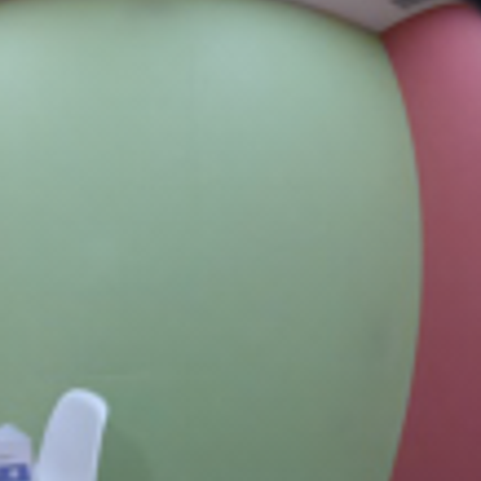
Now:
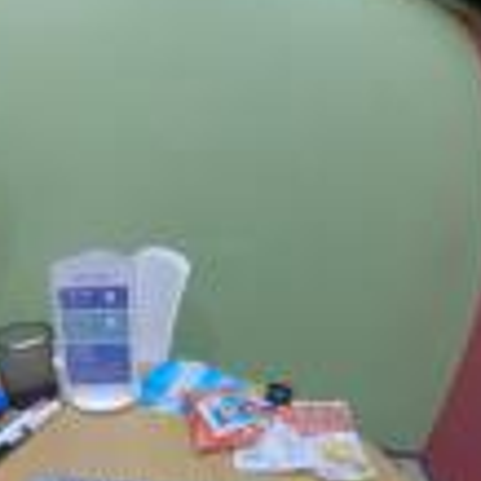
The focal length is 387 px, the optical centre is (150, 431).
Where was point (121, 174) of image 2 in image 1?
[45, 316]
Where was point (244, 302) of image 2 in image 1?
[172, 429]
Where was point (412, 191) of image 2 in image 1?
[328, 284]
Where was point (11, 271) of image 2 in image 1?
out of view
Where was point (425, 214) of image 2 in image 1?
[344, 304]
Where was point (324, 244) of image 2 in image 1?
[243, 360]
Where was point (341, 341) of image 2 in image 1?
[273, 450]
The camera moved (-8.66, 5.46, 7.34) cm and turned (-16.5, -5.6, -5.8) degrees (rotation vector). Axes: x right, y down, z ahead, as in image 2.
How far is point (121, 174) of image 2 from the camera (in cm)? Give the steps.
In image 1: (45, 316)
Lens distortion: too large to triangulate
Depth by eye ≈ 97.4 cm
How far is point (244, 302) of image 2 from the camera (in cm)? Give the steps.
In image 1: (172, 429)
Lens distortion: too large to triangulate
Depth by eye ≈ 121.5 cm
